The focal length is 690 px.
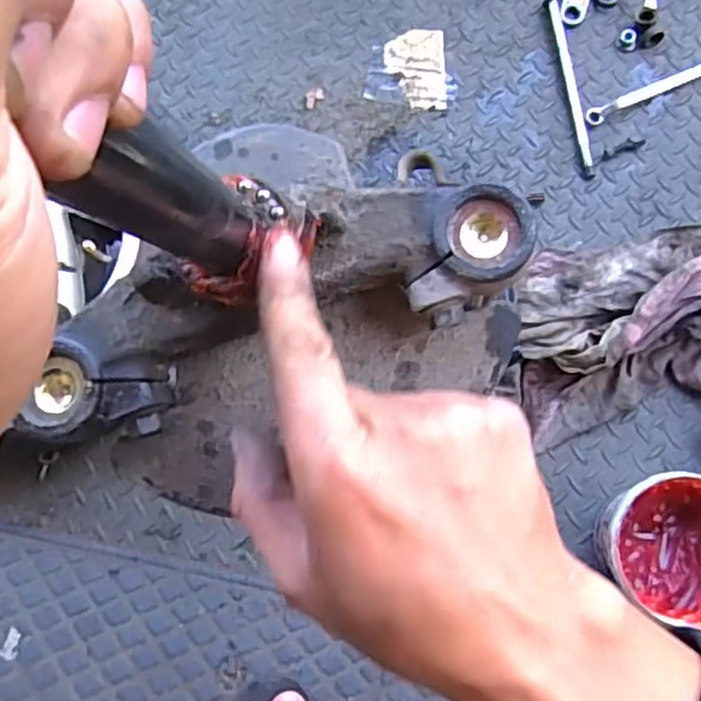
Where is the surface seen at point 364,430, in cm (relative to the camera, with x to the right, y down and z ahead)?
(0.5, 2.5, 22.6)

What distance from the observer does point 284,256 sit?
25.4 centimetres

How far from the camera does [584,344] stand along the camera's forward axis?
2.141ft

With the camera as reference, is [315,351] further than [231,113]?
No

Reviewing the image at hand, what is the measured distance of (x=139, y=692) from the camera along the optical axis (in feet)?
2.051

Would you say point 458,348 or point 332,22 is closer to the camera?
point 458,348

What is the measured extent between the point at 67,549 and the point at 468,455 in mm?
583

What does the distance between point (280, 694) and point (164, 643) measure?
0.129m

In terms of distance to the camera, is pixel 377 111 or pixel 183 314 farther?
pixel 377 111

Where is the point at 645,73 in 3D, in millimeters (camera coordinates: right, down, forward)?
(330, -310, 736)

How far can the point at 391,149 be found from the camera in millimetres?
754

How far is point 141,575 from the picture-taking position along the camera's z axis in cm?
68.1

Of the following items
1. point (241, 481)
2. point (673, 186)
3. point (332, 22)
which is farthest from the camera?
point (332, 22)

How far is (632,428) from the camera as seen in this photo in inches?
26.40

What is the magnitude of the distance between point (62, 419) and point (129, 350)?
0.125 ft

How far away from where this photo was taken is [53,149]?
4.72 inches

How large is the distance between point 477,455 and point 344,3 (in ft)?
2.346

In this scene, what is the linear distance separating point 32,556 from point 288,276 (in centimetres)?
56.4

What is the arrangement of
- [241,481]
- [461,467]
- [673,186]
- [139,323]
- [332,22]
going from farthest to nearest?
1. [332,22]
2. [673,186]
3. [139,323]
4. [241,481]
5. [461,467]

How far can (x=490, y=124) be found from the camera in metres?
0.749

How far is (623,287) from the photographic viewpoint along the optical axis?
67.1 centimetres

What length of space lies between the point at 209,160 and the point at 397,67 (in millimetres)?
517

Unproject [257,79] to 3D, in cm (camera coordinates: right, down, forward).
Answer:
(-10.4, -30.9, 78.7)
